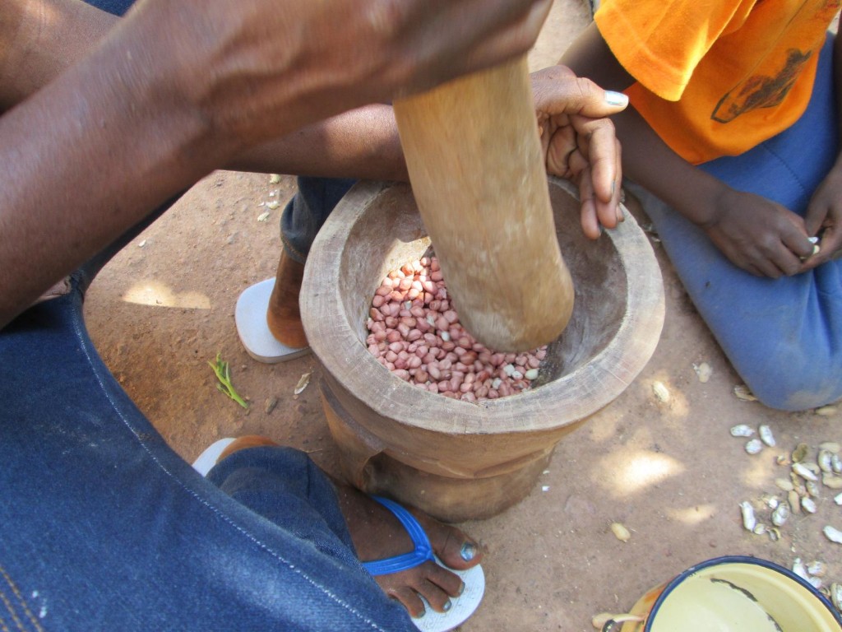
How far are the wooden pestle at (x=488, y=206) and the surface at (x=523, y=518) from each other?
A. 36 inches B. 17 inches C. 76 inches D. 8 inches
B.

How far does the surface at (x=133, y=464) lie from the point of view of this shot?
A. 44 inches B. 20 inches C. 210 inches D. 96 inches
B.

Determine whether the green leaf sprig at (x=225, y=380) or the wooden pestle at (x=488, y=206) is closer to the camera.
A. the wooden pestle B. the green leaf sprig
A.

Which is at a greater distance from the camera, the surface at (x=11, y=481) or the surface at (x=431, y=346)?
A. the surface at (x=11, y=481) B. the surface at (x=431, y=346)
B.

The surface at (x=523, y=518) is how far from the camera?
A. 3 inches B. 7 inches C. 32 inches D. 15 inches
C.

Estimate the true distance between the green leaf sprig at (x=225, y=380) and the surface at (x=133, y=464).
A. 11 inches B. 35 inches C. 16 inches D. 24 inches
C.

